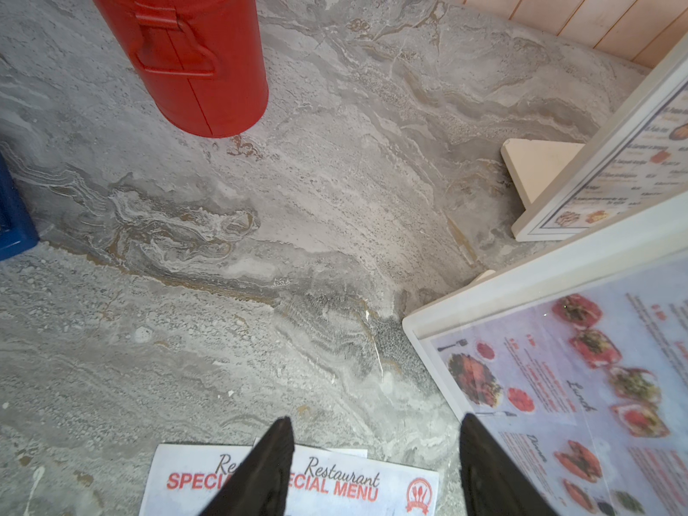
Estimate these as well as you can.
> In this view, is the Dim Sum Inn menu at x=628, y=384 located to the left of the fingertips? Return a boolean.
false
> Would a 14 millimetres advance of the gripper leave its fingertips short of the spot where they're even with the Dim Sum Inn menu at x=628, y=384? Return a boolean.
true
